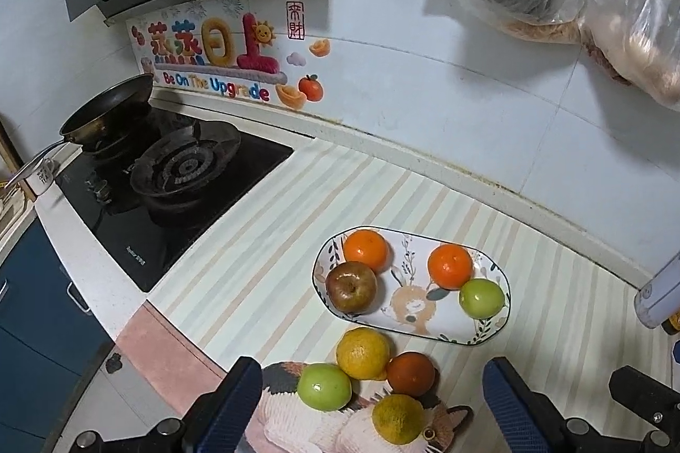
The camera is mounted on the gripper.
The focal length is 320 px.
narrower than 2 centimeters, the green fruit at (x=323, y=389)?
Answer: no
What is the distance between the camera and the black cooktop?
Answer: It's 50.2 centimeters away.
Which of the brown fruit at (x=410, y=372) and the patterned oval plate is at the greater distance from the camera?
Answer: The patterned oval plate is further.
